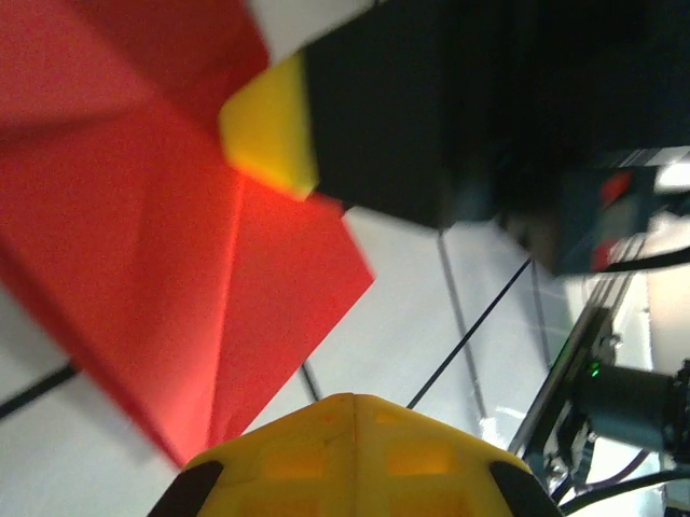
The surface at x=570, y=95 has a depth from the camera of 8.0 cm.
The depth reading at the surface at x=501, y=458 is 6.5 cm.
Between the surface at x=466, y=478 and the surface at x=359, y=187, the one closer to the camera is the surface at x=466, y=478.
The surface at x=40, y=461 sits 9.7 cm from the camera.
